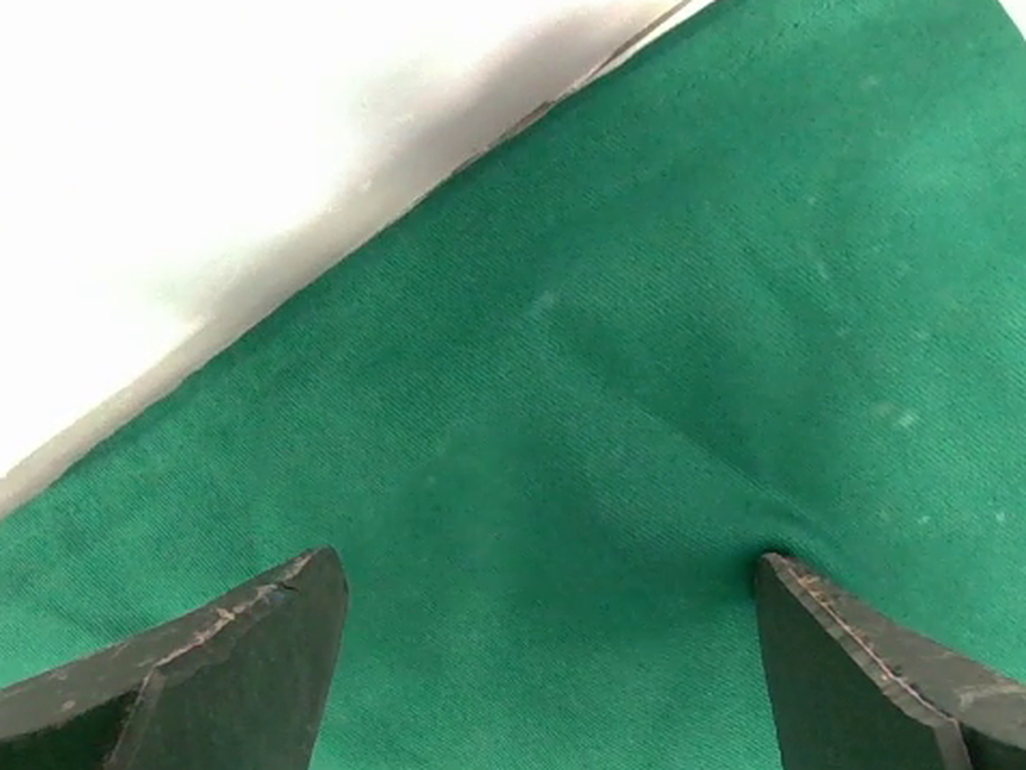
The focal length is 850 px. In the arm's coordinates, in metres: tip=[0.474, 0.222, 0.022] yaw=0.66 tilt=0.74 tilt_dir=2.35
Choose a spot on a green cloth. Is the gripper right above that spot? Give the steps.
Green cloth: at (803, 293)
Where the gripper would land: (553, 559)
Gap right in the picture ≈ 0.044 m
Gap up in the picture ≈ 0.049 m
Picture right, in the arm's axes = (cos(yaw), sin(yaw)) = (cos(0.66), sin(0.66)) = (0.790, 0.613)
Picture up, in the arm's axes = (-sin(yaw), cos(yaw)) = (-0.613, 0.790)
Move = gap right * picture right + gap up * picture up = 0.044 * (0.790, 0.613) + 0.049 * (-0.613, 0.790) = (0.005, 0.066) m
New position = tip + move = (0.474, 0.222) + (0.005, 0.066) = (0.479, 0.288) m
Distance to move = sqrt(0.005^2 + 0.066^2) = 0.066 m
Lined up (within 0.02 m)? 0.066 >= 0.02, so no
